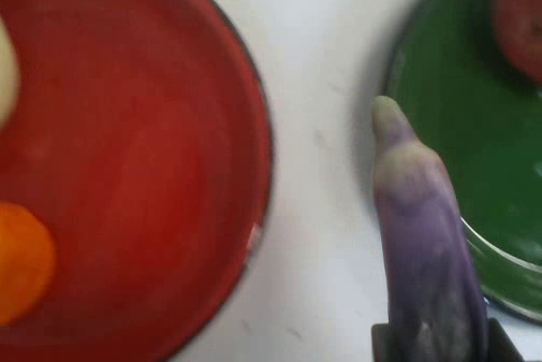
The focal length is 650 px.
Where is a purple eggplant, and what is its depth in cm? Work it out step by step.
Position in the image: (437, 304)
Edge pixels: (388, 284), (474, 273)
Span in pixels = √((474 − 388)² + (284 − 273)²) = 87 px
Actual span ≈ 2.1 cm
Depth = focal length × actual span ÷ span in pixels = 650 × 2.1 ÷ 87 = 15.7 cm
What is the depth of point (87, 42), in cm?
35.4
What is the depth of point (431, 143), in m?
0.338
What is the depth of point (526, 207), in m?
0.347
